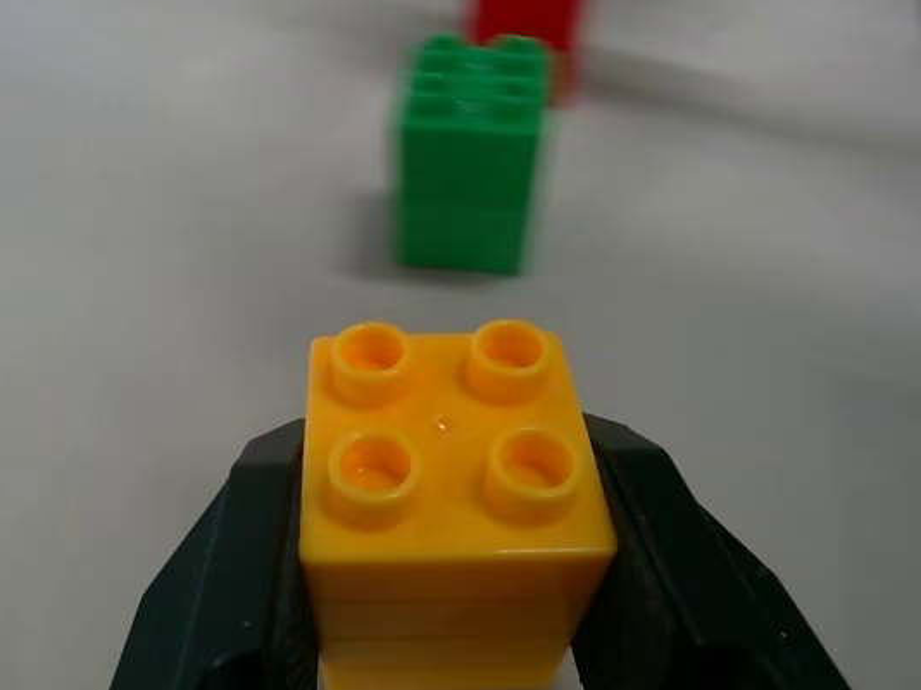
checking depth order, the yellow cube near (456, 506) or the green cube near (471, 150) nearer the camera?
The yellow cube

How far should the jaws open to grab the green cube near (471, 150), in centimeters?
2.8 centimeters

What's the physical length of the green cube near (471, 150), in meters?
0.048 meters

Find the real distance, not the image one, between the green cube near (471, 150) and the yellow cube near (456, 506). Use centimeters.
9.0 centimeters

